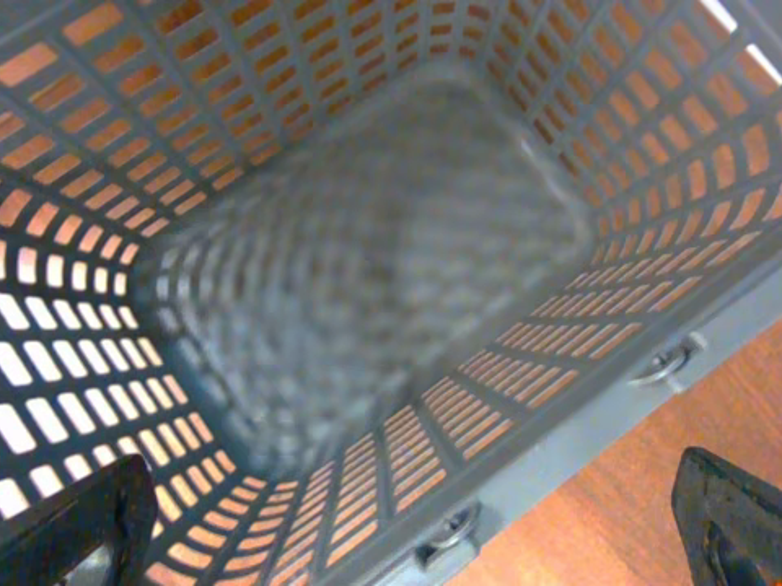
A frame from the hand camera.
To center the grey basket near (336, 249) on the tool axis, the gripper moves 7.1 cm to the left and 9.2 cm down.
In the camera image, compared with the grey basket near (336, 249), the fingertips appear lower.
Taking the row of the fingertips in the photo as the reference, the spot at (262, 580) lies below it.
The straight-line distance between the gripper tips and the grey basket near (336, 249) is 36.9 cm.
